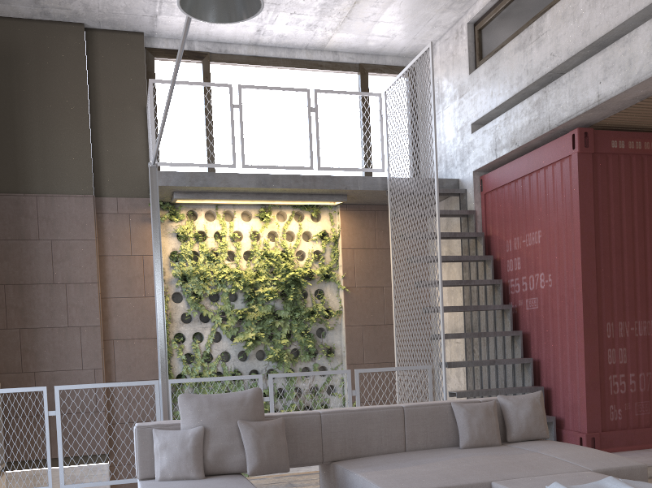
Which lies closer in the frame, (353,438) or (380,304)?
(353,438)

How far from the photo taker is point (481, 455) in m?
4.56

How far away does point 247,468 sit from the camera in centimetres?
432

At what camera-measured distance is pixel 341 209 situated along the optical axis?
9.46 meters

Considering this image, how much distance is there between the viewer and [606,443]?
659cm

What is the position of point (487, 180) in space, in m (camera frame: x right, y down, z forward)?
(1.89, -0.72, 8.58)

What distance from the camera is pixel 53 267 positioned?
832 cm

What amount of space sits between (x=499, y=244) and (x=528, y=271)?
2.34 feet

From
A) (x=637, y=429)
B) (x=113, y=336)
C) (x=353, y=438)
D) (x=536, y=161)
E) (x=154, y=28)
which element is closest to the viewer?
(x=353, y=438)

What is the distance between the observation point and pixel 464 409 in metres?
5.02

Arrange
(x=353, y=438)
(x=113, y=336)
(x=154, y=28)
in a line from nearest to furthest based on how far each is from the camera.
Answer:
(x=353, y=438) < (x=113, y=336) < (x=154, y=28)

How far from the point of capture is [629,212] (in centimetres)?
703

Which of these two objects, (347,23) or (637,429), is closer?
(637,429)

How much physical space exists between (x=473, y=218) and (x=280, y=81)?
311 cm

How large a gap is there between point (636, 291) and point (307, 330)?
4099mm

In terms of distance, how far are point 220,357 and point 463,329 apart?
3.07m

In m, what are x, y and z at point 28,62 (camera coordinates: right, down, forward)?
(-3.37, -2.02, 8.62)

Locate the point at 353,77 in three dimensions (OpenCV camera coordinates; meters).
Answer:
(0.37, -2.17, 9.99)

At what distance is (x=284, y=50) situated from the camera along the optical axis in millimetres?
9755

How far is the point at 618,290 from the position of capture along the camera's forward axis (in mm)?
6874

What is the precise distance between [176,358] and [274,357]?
122cm

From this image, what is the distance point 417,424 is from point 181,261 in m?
4.78
